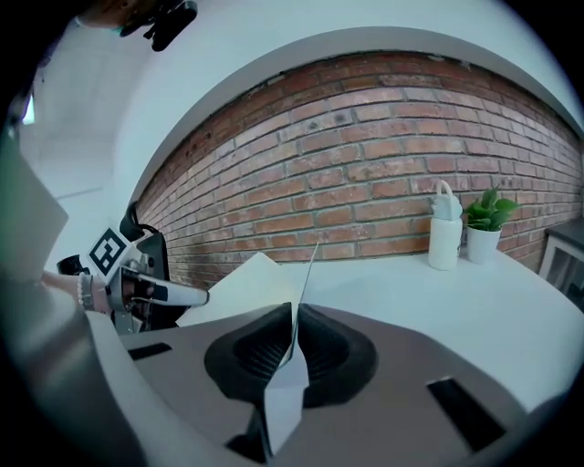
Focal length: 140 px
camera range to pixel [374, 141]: 32.7 centimetres
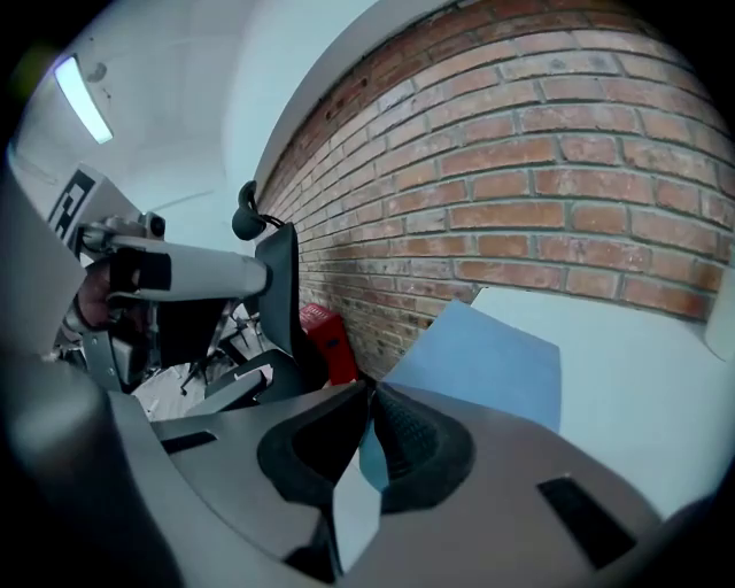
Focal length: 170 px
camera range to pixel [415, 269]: 48.7 centimetres
